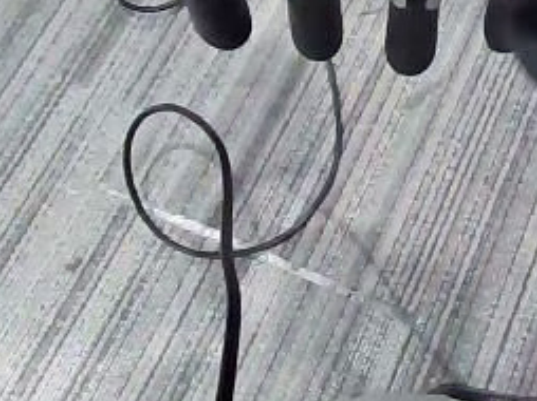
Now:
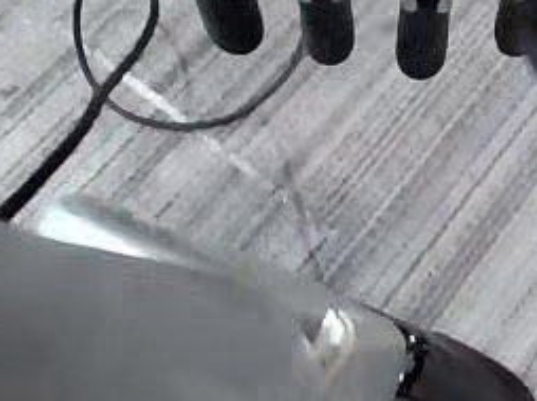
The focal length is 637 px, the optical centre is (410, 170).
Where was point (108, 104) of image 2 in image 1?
[174, 248]
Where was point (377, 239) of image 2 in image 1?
[462, 317]
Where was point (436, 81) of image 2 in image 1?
[473, 138]
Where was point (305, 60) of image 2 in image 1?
[344, 151]
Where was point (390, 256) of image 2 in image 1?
[480, 330]
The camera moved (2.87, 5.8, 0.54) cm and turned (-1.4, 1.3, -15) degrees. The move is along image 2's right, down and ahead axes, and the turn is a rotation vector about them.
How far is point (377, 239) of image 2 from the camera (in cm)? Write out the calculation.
In image 1: (462, 317)
Lens distortion: small
Corrected for the turn = (462, 317) rotated by (1.4, -1.3, 15) degrees = (410, 307)
Disparity in y = 307 - 239 = 68 px
Pixels from centre = 307 - 170 = 137 px
Depth = (focal length * move down - pixels from centre * move ahead) / disparity = (637 * 5.8 - 137 * 0.54) / 68 = (3694.6 - 73.98) / 68 = 3620.62 / 68 = 53.2 cm
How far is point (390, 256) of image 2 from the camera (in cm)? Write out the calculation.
In image 1: (480, 330)
Lens distortion: small
Corrected for the turn = (480, 330) rotated by (1.4, -1.3, 15) degrees = (424, 324)
Disparity in y = 324 - 256 = 68 px
Pixels from centre = 324 - 170 = 154 px
Depth = (focal length * move down - pixels from centre * move ahead) / disparity = (637 * 5.8 - 154 * 0.54) / 68 = (3694.6 - 83.16) / 68 = 3611.44 / 68 = 53.1 cm
